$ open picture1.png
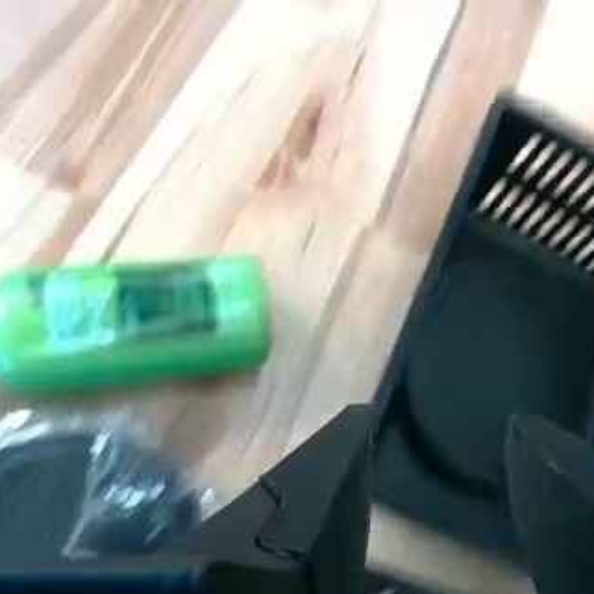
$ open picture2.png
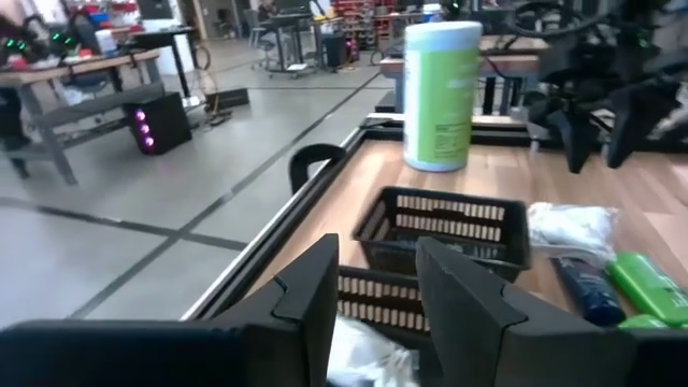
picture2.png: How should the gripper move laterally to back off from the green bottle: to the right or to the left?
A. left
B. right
A. left
